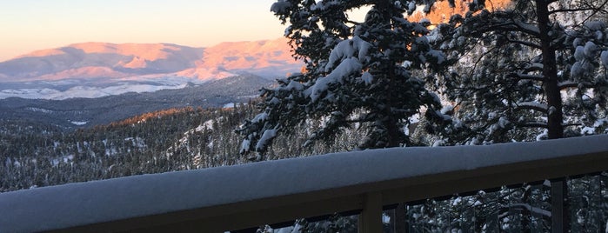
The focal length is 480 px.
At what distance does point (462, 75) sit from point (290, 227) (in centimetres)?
978

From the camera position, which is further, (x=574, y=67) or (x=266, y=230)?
(x=574, y=67)

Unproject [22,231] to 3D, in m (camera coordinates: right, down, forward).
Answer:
(-0.69, 0.28, 1.17)

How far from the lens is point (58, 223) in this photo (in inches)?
48.0

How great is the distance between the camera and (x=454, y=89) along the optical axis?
10.3 m

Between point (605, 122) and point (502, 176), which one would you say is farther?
point (605, 122)

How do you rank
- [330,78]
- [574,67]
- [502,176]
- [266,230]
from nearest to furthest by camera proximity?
[266,230] → [502,176] → [574,67] → [330,78]

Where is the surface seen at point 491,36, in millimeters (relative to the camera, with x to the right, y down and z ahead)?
(3739, -1609, 9523)

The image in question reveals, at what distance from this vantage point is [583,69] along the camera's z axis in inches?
292

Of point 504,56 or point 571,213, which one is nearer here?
point 571,213

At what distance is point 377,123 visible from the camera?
11.3 meters

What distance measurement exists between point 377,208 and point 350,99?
8261mm

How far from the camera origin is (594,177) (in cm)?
253

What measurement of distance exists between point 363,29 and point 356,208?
847cm

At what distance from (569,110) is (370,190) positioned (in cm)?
1030

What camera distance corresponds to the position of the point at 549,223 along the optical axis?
8.13ft

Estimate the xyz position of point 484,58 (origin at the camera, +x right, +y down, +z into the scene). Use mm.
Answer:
(4015, -1284, 10570)

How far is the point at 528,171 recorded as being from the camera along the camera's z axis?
215 centimetres

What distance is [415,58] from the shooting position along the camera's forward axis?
1006 cm

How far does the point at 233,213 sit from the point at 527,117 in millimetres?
11565

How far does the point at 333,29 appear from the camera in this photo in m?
11.0

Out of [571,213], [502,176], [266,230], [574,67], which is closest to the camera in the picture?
[266,230]

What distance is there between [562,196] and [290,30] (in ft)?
30.4
